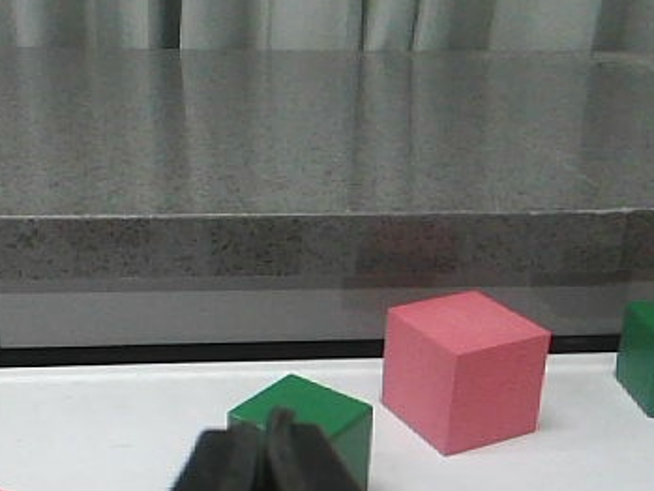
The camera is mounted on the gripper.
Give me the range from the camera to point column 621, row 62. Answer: Maybe 111 centimetres.
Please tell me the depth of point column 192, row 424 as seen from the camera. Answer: Depth: 50 centimetres.
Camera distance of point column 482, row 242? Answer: 55 centimetres.
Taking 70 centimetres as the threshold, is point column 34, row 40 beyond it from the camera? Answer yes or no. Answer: yes
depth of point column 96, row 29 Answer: Somewhere near 115 centimetres.
